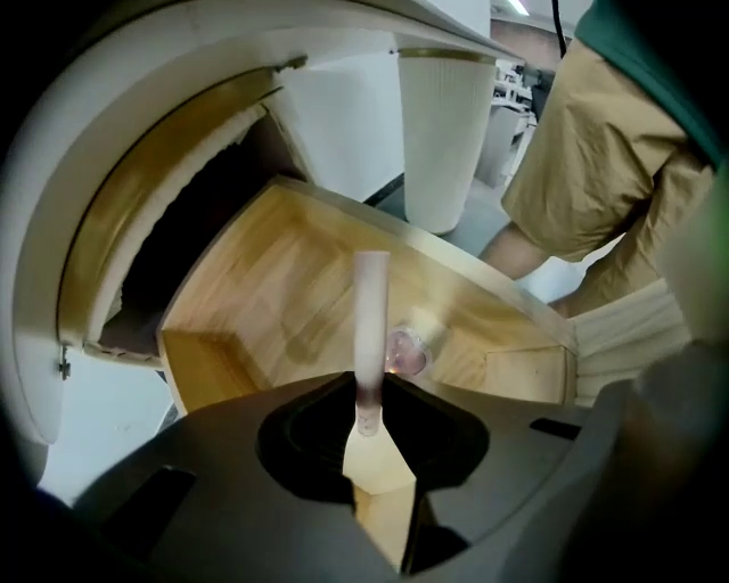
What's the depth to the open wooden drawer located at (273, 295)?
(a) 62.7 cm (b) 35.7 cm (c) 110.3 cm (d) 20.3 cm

d

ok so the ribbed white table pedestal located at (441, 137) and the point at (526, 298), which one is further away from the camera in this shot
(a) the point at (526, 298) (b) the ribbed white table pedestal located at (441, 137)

b

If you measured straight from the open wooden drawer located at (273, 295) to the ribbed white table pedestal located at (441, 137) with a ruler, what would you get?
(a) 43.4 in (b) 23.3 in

b

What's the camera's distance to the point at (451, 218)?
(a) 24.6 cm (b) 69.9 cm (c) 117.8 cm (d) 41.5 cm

b

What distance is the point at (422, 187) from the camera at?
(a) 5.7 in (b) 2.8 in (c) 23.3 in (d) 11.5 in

c

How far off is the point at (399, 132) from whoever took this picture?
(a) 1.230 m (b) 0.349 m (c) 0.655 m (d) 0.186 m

c

